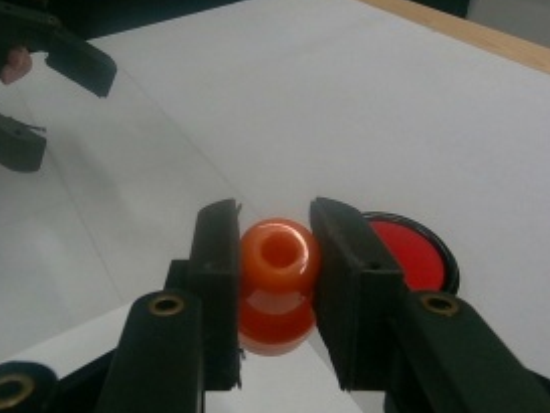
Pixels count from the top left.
Which has the larger depth value, point (478, 228) or point (95, 37)? -> Checking point (478, 228) against point (95, 37), the farther from the camera turns out to be point (95, 37).
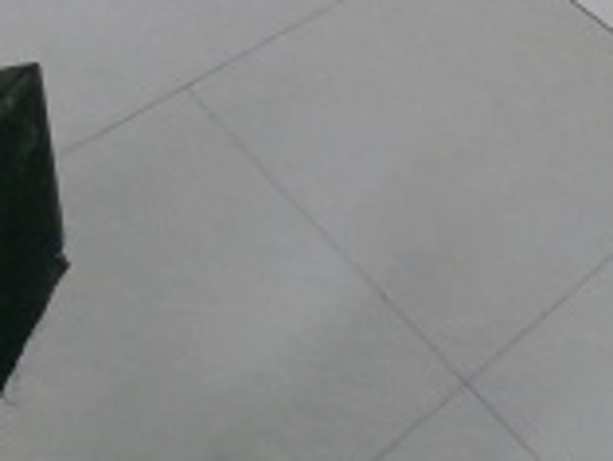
Which has the larger depth value, point (575, 287) or point (439, 64)? -> Checking point (575, 287) against point (439, 64), the farther from the camera turns out to be point (439, 64).
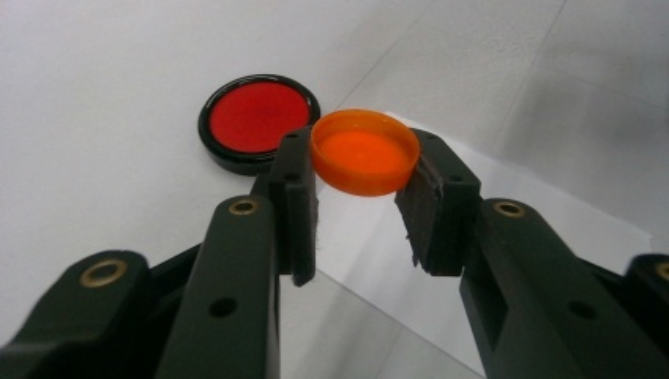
Which has the larger depth value, point (407, 311) or point (322, 86)? -> Checking point (407, 311) against point (322, 86), the farther from the camera turns out to be point (322, 86).
